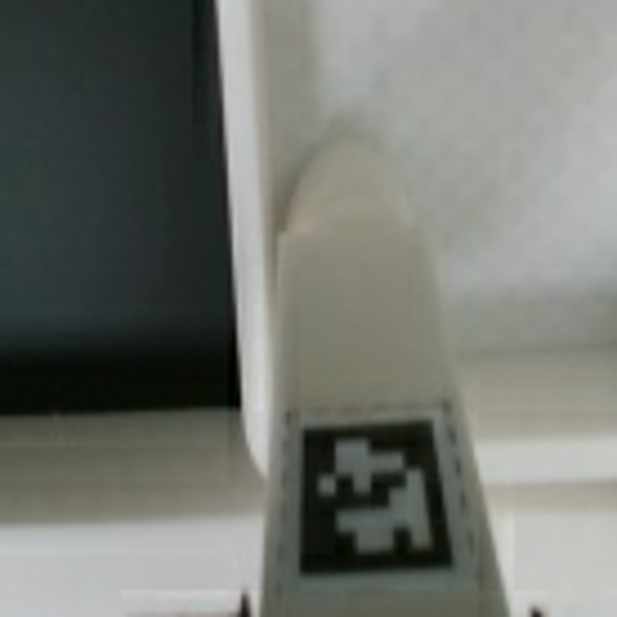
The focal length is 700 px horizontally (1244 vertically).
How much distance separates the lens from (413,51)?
170 millimetres

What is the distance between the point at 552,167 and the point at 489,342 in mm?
31

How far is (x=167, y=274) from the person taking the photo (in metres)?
0.188

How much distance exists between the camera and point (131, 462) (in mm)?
185

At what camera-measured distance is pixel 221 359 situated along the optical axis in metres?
0.193

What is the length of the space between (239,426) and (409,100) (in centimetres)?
6.6

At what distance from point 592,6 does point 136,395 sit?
13.1 cm

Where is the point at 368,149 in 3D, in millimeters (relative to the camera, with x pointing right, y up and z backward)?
(15, 22, -173)

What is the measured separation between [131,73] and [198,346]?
0.044 m

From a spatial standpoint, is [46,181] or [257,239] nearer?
[257,239]

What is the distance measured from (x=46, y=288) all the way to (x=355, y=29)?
0.294 ft

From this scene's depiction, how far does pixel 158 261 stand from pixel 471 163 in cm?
8.2

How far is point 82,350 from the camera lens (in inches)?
7.63

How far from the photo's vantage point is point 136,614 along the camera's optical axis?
178 mm

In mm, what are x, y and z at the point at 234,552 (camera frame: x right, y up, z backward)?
(-18, -34, -174)

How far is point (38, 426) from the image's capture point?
19.5cm

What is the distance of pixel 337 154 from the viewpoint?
171 millimetres

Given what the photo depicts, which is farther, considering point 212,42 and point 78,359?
point 78,359

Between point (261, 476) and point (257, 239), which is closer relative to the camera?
point (257, 239)

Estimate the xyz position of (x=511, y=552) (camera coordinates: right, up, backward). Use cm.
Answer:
(5.0, -3.3, -17.1)

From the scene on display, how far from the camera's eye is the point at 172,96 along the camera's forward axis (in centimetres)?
17.6
